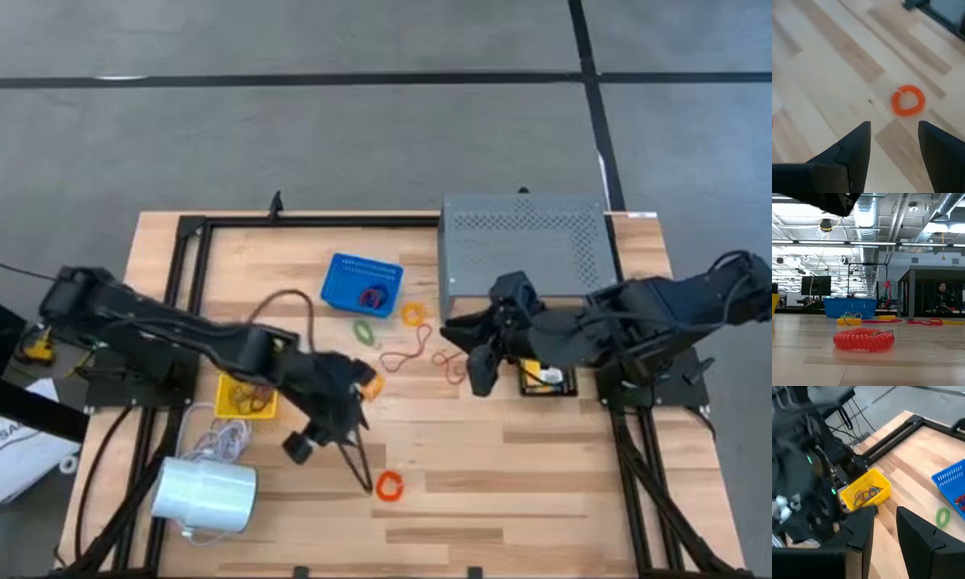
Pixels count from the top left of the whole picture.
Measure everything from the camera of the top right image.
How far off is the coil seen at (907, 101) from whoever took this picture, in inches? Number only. 11.3
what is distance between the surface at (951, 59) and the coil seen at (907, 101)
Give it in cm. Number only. 11.4
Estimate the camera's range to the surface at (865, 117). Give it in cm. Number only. 28.8
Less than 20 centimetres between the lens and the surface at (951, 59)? no
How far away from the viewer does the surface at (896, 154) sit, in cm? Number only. 25.7
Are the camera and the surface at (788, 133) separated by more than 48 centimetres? no
